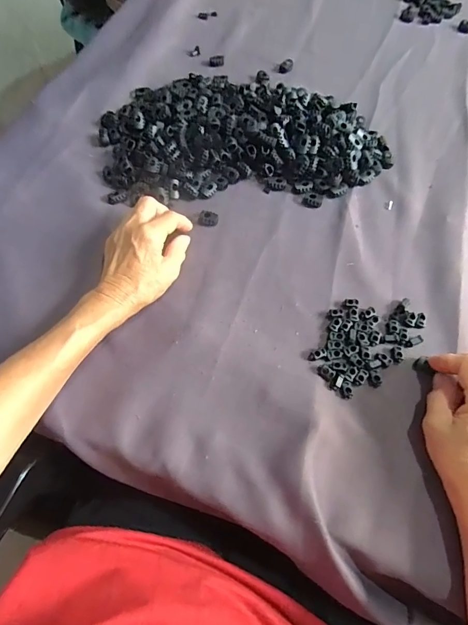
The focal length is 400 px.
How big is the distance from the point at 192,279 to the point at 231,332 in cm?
7.4

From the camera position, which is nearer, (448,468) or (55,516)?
(448,468)

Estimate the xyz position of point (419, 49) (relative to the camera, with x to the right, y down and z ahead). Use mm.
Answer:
(284, -403, 610)

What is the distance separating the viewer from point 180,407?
35.0 centimetres

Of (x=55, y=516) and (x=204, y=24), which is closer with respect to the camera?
(x=55, y=516)

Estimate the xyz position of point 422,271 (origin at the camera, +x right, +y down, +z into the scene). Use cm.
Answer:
(19.9, -4.4, 42.1)

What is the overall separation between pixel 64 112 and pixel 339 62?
0.404 m

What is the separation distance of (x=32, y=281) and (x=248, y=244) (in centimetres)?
23.2

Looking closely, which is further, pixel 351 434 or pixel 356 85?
pixel 356 85

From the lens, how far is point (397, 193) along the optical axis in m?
0.476

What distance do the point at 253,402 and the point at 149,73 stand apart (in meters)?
0.507

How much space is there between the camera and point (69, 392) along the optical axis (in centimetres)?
36.0

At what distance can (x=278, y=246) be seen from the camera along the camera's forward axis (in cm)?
44.1

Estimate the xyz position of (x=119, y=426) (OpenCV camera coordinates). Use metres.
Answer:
(-0.099, 0.099, 0.346)

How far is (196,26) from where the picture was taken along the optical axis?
64.4 centimetres

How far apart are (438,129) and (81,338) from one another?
1.702ft

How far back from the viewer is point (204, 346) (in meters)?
0.371

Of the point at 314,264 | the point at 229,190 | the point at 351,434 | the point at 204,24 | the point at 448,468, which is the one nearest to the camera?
the point at 448,468

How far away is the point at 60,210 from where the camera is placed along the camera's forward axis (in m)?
0.457

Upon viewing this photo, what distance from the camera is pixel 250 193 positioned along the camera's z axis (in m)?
0.477

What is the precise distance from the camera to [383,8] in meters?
0.665

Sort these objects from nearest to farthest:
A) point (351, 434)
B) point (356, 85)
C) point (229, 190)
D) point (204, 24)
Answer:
point (351, 434)
point (229, 190)
point (356, 85)
point (204, 24)

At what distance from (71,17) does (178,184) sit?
0.778 meters
